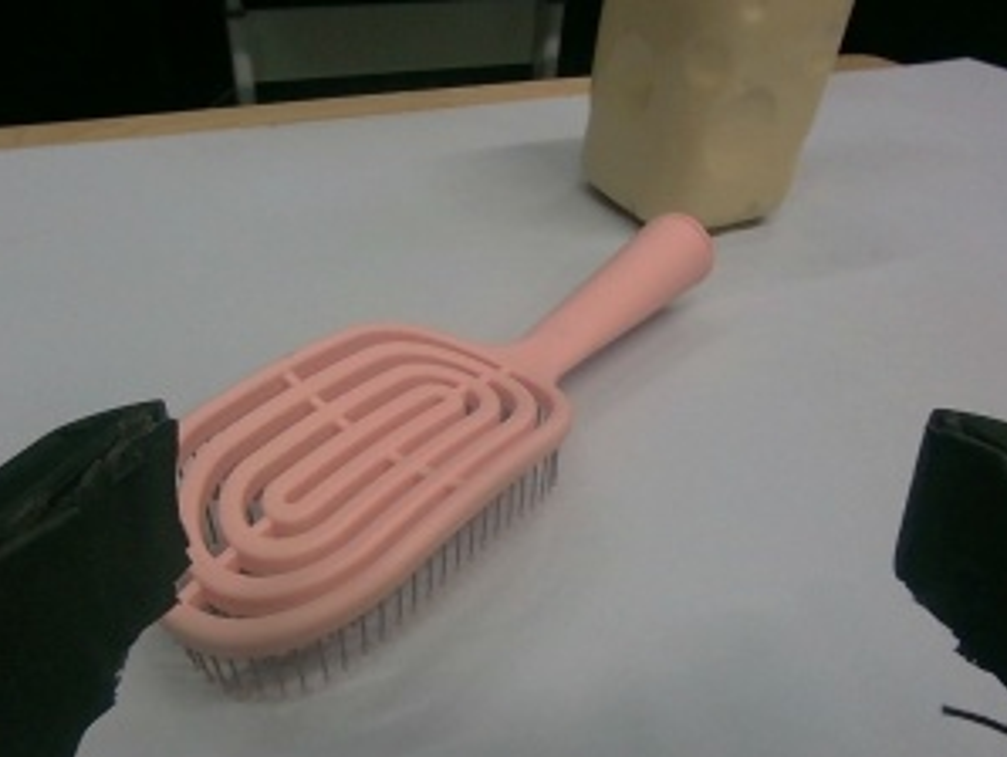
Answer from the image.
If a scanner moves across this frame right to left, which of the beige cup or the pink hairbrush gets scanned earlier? The beige cup
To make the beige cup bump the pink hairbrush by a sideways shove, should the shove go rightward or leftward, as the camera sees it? Leftward
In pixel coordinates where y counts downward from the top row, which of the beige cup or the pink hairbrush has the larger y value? The pink hairbrush
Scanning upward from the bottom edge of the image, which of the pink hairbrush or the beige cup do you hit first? The pink hairbrush
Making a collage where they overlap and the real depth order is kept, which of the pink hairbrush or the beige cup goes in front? The pink hairbrush
